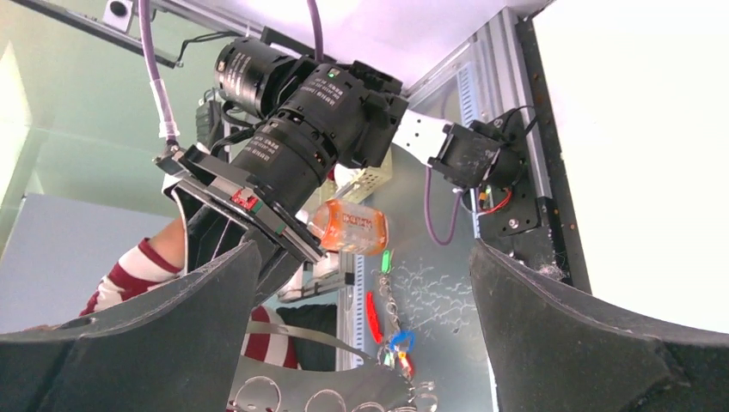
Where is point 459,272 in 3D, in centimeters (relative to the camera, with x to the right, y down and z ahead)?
(15.3, 11.0, 61.6)

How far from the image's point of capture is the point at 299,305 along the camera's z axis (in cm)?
116.5

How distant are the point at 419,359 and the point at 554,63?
53.0cm

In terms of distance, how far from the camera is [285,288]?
3.610 ft

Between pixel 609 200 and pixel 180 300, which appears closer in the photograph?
pixel 180 300

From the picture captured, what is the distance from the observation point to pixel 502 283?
0.368ft

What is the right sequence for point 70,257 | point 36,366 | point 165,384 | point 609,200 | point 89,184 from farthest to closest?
point 89,184 > point 70,257 > point 609,200 > point 165,384 > point 36,366

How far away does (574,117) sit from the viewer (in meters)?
0.507

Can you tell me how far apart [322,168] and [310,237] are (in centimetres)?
4.9

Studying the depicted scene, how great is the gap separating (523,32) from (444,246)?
0.388 m

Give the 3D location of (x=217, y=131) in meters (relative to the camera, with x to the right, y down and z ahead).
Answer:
(-0.270, -0.134, 0.662)

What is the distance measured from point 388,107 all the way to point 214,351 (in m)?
0.251

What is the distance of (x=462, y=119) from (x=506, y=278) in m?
0.624

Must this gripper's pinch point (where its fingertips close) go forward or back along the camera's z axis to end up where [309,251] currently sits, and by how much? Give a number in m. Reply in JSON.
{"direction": "forward", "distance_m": 0.095}

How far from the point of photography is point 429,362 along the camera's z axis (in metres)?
0.632

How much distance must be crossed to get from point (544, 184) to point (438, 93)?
0.339m

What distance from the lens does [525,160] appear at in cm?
54.5

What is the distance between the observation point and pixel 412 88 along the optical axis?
0.859 metres

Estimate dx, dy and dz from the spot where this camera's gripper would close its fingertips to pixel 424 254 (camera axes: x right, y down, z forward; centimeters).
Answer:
(10.8, 7.4, 55.0)

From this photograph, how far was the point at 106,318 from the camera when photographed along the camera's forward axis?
0.074 m

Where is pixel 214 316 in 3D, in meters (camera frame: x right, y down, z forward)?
(-0.043, 0.031, 0.103)

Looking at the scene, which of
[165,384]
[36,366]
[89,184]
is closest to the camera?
[36,366]

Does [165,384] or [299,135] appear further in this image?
[299,135]

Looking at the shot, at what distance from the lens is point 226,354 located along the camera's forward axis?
0.367ft

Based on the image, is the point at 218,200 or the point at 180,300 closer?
the point at 180,300

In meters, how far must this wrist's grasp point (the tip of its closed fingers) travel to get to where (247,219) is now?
0.086

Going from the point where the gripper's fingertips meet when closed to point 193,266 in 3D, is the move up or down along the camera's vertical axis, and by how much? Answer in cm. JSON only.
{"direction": "down", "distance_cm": 2.0}
